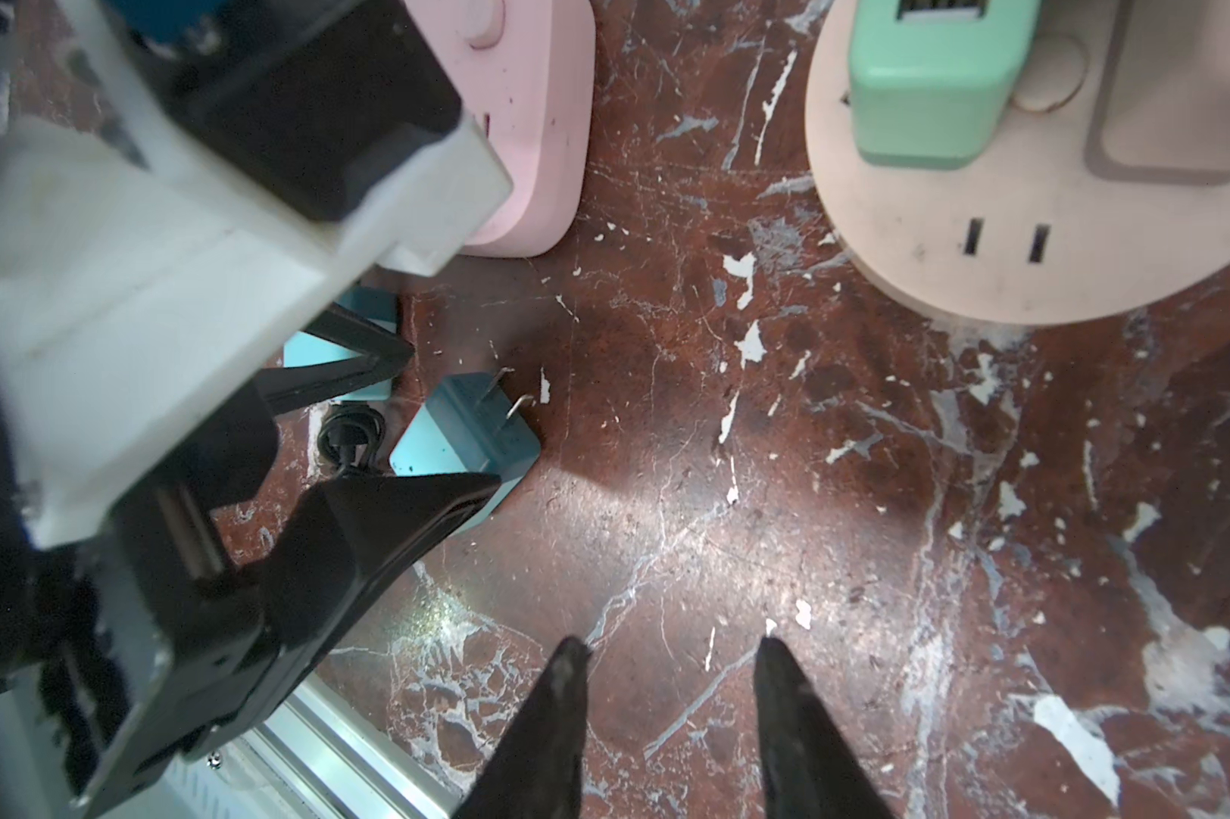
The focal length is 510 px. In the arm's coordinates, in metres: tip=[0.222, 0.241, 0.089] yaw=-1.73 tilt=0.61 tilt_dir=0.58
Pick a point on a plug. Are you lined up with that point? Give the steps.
Plug: pixel (468, 432)
Spot straight below the gripper: (763, 526)
Gap right in the picture ≈ -0.098 m
Gap up in the picture ≈ 0.027 m
Picture right, in the arm's axes = (cos(yaw), sin(yaw)) = (cos(-1.73), sin(-1.73)) = (-0.159, -0.987)
Picture up, in the arm's axes = (-sin(yaw), cos(yaw)) = (0.987, -0.159)
Move = gap right × picture right + gap up × picture up = -0.098 × (-0.159, -0.987) + 0.027 × (0.987, -0.159) = (0.042, 0.092) m
Target = tip + move = (0.222, 0.241) + (0.042, 0.092) = (0.264, 0.333) m
Length of the move = √(0.042² + 0.092²) = 0.101 m
Lined up (within 0.02 m)? 0.101 ≥ 0.02, so no
